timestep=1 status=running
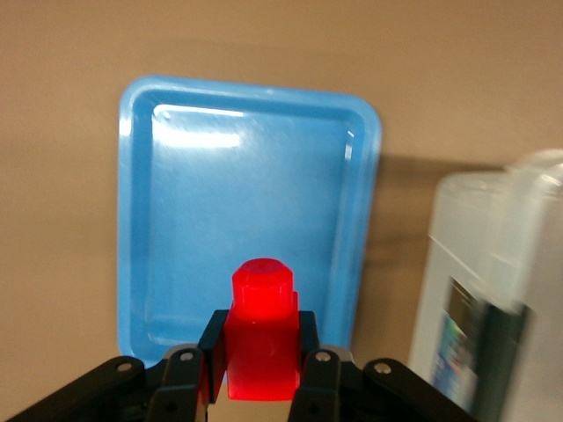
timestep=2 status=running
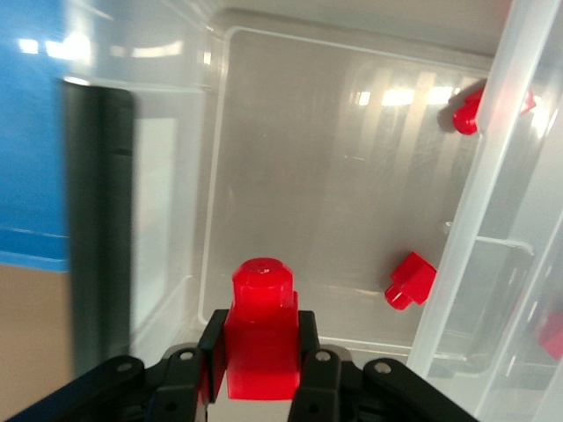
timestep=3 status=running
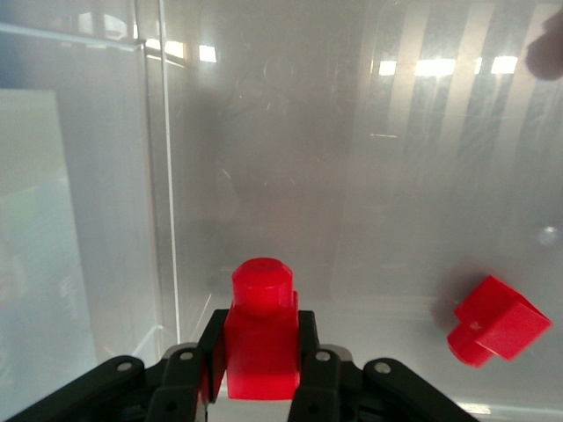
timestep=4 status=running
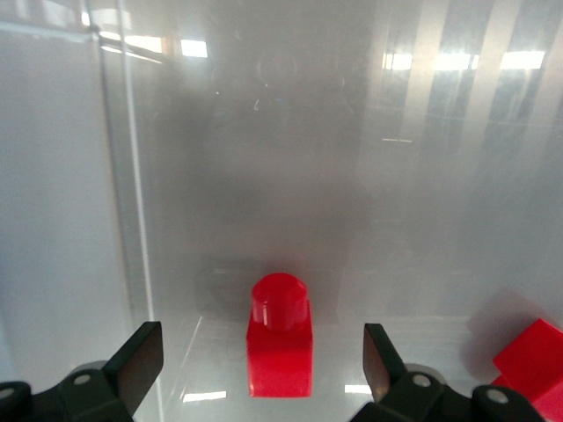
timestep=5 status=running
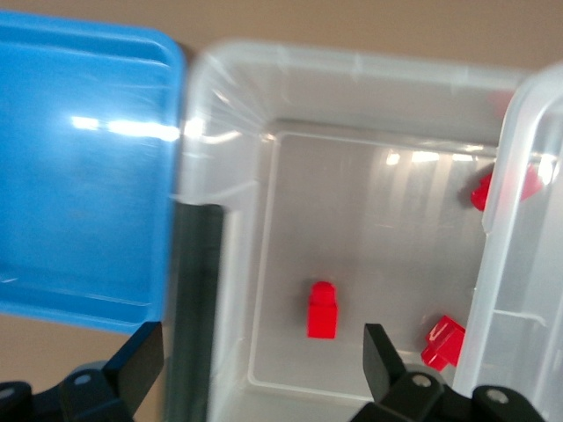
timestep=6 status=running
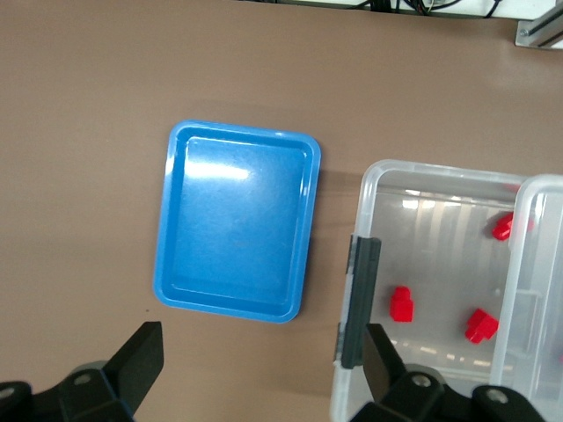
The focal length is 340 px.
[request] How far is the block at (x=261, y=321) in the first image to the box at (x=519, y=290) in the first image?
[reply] 18.2 cm.
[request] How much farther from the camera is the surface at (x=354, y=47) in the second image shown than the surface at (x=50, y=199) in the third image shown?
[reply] 8.2 cm.
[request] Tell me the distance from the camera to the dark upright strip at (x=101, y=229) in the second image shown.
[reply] 17.0 cm.
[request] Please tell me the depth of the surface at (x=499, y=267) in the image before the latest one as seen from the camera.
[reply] 19.3 cm.
